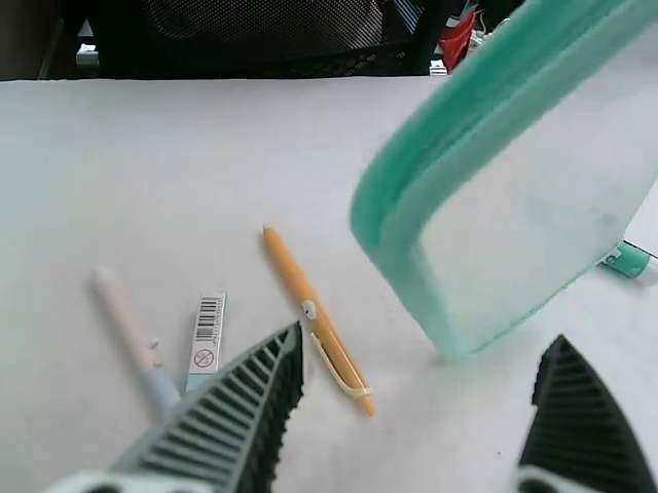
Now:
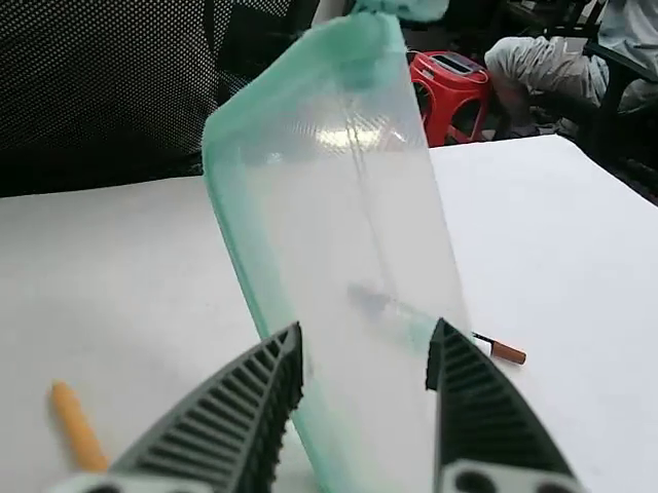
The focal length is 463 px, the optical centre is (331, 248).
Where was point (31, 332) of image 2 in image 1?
[245, 164]
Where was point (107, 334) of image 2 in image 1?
[304, 176]
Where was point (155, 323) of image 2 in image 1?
[344, 173]
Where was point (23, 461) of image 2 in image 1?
[241, 257]
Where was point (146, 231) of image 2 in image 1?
[336, 96]
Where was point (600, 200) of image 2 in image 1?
out of view
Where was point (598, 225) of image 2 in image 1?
out of view
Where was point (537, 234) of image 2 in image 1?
out of view
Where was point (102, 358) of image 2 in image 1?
[301, 194]
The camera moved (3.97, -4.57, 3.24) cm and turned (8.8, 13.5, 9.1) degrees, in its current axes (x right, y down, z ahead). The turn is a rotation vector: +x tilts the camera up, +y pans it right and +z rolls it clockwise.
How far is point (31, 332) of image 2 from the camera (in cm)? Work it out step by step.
In image 1: (245, 164)
Lens distortion: small
Without the rotation = (245, 164) rotated by (-8.8, -13.5, -9.1) degrees = (119, 257)
Parallax in x = 119 - 31 = 88 px
Pixels from centre = 119 - 331 = -212 px
Depth = (focal length * move right - pixels from centre * move ahead) / parallax = (463 * 3.97 - (-212) * 3.24) / 88 = (1838.11 - (-686.88)) / 88 = 2524.99 / 88 = 28.7 cm
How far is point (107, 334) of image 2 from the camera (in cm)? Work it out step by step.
In image 1: (304, 176)
Lens distortion: small
Without the rotation = (304, 176) rotated by (-8.8, -13.5, -9.1) degrees = (186, 260)
Parallax in x = 186 - 107 = 79 px
Pixels from centre = 186 - 331 = -145 px
Depth = (focal length * move right - pixels from centre * move ahead) / parallax = (463 * 3.97 - (-145) * 3.24) / 79 = (1838.11 - (-469.8)) / 79 = 2307.91 / 79 = 29.2 cm
